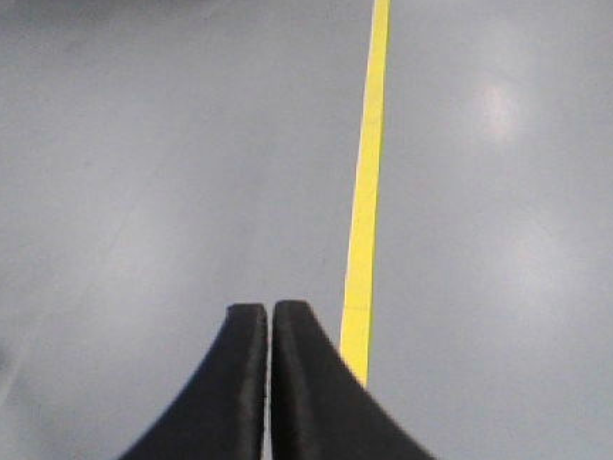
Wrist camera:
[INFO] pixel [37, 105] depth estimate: 2.1 m
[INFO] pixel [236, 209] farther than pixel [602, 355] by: 0.4 m
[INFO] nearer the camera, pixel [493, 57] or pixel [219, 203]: pixel [219, 203]
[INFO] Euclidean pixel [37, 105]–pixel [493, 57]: 1.4 m
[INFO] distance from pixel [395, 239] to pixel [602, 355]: 0.5 m
